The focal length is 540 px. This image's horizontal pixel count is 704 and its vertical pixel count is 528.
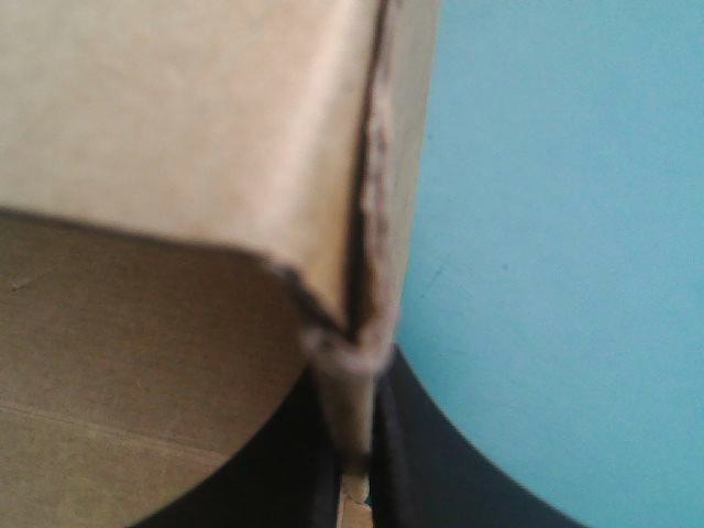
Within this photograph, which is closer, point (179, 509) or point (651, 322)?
point (179, 509)

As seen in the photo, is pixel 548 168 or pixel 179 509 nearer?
pixel 179 509

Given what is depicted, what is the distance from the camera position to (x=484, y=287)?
301 millimetres

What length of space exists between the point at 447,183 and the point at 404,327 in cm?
8.5

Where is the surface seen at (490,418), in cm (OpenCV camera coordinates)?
(7.5, 9.7, 29.3)

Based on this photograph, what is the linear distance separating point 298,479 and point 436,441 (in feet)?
0.07

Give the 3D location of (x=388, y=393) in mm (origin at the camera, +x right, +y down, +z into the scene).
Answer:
(7, 27, 95)

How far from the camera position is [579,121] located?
0.31 m

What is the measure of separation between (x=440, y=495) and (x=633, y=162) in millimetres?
288

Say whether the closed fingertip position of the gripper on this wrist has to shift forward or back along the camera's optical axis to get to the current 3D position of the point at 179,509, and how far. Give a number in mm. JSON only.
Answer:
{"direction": "back", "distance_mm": 60}

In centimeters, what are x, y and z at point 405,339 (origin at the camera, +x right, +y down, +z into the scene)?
(3.0, 5.6, 30.1)

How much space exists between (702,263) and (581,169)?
8.0cm

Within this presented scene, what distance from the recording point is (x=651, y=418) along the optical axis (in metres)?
0.29

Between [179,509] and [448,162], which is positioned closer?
[179,509]

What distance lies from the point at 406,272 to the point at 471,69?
124mm

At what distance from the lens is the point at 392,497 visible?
7.2cm

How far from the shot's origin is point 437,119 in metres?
0.32

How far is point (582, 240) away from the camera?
0.30m

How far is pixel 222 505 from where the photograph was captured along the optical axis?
6.3cm

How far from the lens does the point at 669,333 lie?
291 mm

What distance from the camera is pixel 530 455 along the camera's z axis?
0.29 meters

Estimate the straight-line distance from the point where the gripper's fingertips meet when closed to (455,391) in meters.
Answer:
0.19

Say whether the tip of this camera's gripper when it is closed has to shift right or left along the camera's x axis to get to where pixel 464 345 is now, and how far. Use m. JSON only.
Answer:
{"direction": "right", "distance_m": 0.061}

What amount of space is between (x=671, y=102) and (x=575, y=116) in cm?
5.2

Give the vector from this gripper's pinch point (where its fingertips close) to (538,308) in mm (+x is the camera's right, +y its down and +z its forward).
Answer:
(101, 6, 175)
